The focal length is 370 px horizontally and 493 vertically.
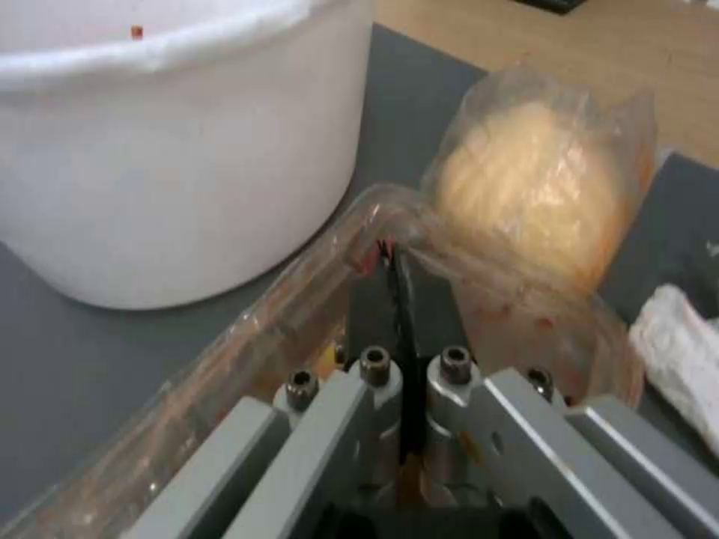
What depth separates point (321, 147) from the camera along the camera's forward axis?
16.1 cm

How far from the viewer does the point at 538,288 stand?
14.0 centimetres

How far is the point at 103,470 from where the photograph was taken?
12.7 centimetres

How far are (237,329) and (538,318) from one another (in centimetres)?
12.3

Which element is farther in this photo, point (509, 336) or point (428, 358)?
point (509, 336)

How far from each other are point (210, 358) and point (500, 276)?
0.12 meters

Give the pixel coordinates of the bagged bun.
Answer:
(532, 186)

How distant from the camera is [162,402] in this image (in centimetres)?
14.1

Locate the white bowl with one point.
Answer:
(173, 149)

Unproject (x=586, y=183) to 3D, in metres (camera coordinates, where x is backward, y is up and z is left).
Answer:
(-0.135, 0.024, -0.084)

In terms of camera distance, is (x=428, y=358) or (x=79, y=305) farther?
(x=79, y=305)

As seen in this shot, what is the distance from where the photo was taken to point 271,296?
16.4cm

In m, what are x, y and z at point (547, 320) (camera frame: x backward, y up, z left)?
(-0.144, -0.015, -0.074)

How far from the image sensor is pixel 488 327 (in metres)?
0.15

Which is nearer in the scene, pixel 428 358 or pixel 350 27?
pixel 428 358

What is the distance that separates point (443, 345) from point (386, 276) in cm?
3.3

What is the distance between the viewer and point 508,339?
0.15 metres

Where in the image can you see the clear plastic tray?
(247,337)

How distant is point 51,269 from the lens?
0.488ft

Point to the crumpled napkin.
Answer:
(675, 358)

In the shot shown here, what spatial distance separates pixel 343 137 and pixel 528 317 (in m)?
0.10
